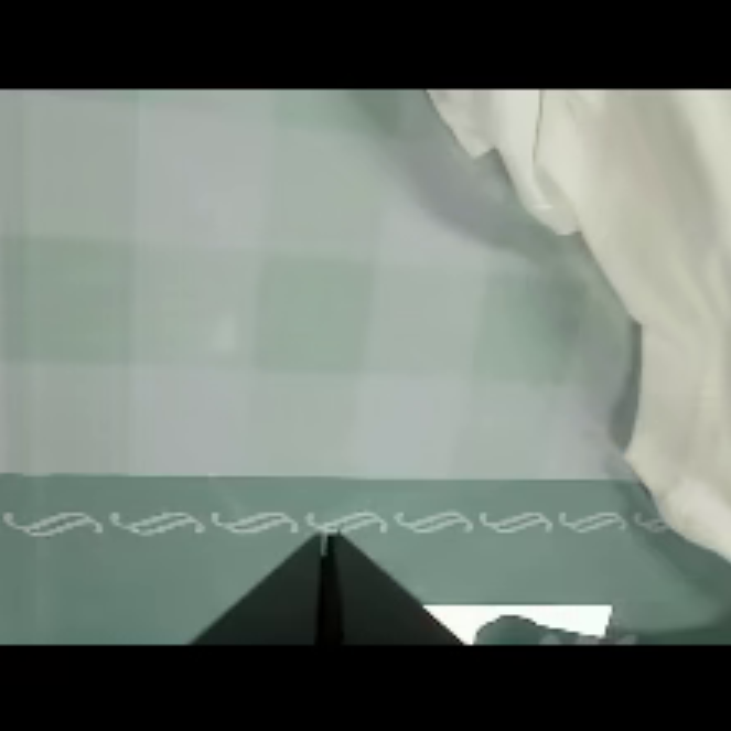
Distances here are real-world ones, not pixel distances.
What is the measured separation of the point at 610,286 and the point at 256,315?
0.462ft

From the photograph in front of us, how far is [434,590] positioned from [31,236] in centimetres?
21.5

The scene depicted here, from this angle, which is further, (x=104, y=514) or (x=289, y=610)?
(x=104, y=514)

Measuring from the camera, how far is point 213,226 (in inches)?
9.97

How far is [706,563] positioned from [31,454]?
0.308m

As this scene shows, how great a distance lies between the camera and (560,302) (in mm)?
302

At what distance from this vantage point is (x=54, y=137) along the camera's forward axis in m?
0.230

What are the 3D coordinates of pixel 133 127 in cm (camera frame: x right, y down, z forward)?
(-7.2, -7.4, 23.6)

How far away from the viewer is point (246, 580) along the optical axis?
0.300m

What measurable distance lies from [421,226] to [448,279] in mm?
23

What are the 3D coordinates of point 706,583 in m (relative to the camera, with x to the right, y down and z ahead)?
(0.164, 0.106, 0.373)

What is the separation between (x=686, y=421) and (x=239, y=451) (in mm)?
181

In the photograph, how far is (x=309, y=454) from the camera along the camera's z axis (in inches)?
11.49

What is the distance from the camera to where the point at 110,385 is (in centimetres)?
26.1

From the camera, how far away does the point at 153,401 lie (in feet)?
0.878

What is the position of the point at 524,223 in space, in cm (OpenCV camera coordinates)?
(5.8, -5.2, 28.6)

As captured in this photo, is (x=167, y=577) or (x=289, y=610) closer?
(x=289, y=610)

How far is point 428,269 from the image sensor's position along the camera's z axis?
0.281 metres

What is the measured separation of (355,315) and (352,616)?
14.9cm

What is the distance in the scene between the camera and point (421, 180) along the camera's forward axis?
0.269 m

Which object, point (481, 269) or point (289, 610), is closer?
point (289, 610)
